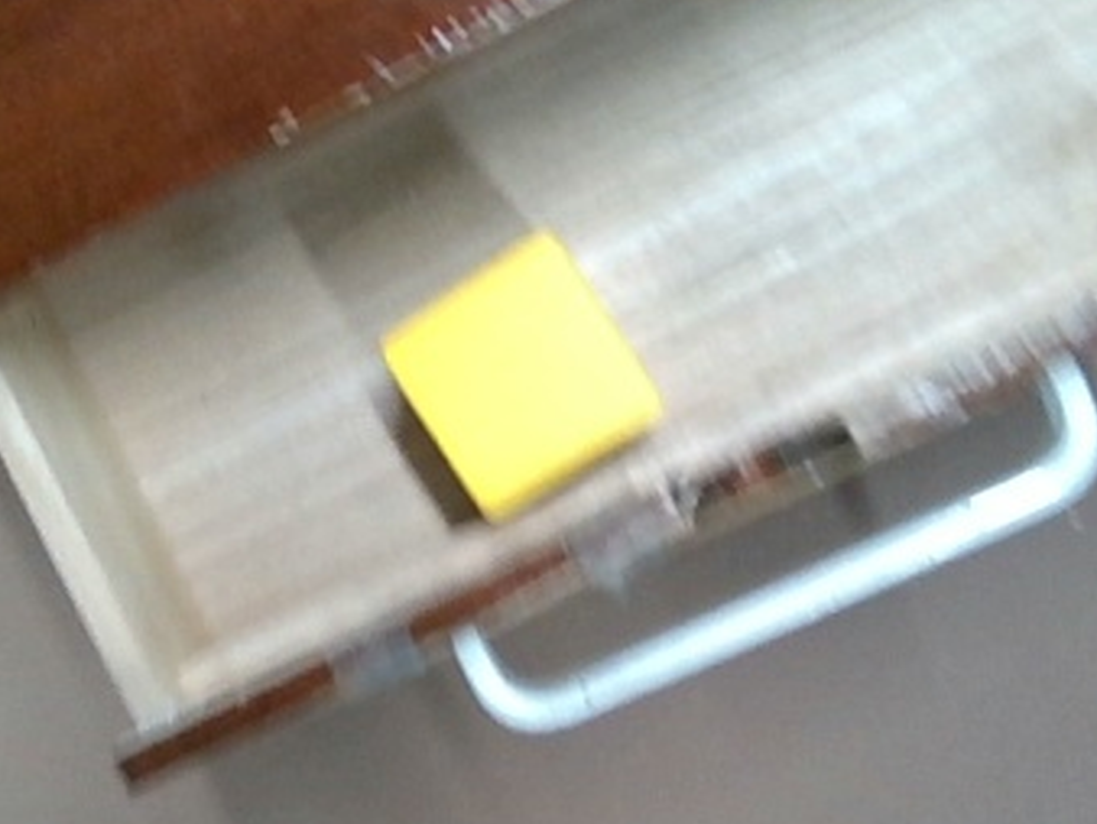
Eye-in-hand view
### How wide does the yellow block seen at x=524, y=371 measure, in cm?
Roughly 4.9 centimetres.

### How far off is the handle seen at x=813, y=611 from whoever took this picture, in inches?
It's roughly 18.0 inches from the lens.

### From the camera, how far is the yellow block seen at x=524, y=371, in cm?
Maybe 28.9 centimetres.

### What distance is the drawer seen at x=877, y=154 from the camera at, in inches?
Depth: 12.7 inches.

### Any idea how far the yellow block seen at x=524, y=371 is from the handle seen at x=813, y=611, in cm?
Close to 20.8 centimetres.

